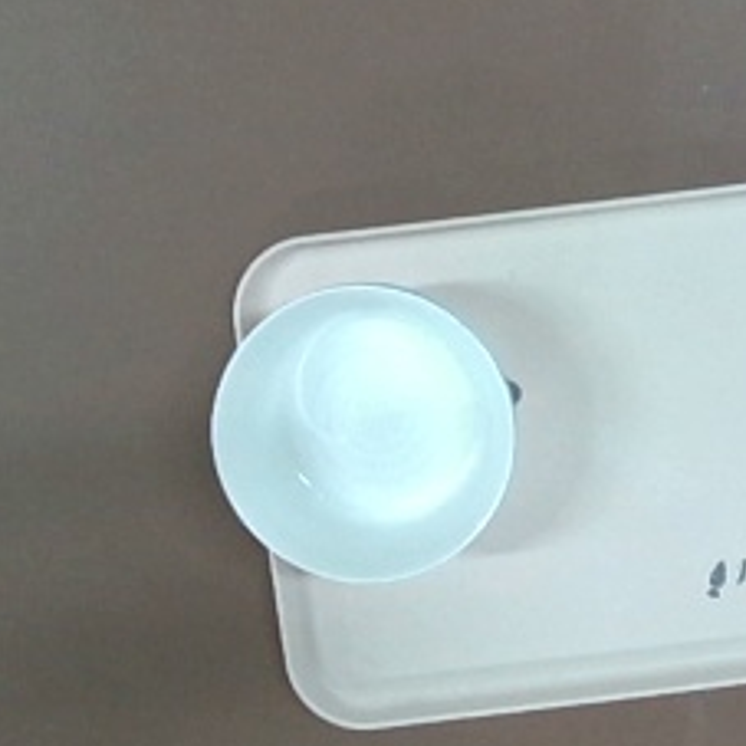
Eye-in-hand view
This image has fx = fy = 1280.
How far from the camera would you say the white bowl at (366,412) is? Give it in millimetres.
Roughly 543 mm.

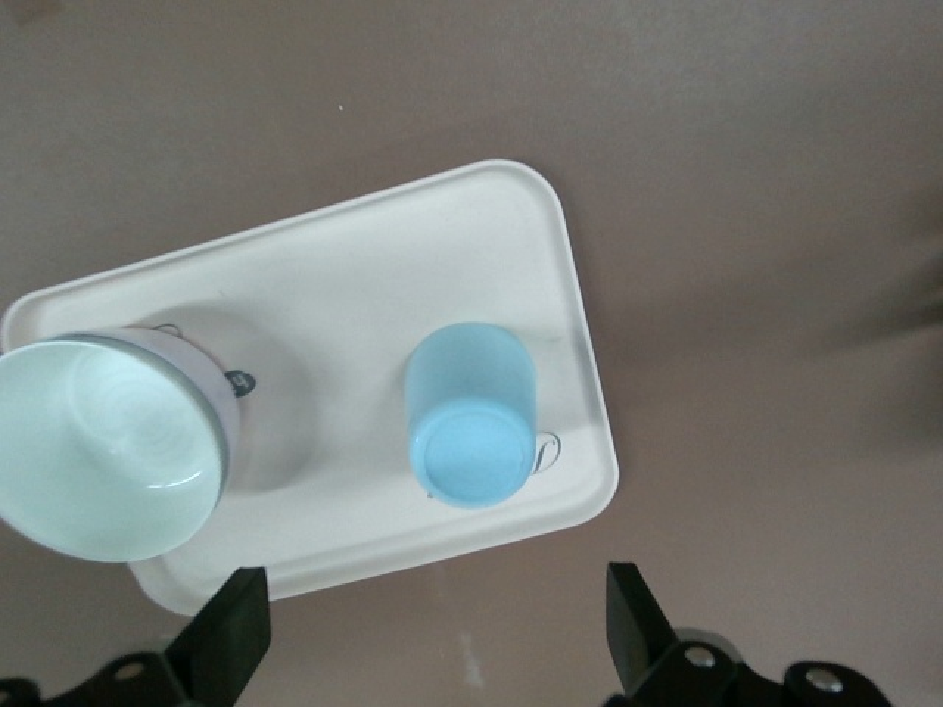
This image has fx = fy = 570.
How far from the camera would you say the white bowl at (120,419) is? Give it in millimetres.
Roughly 312 mm.

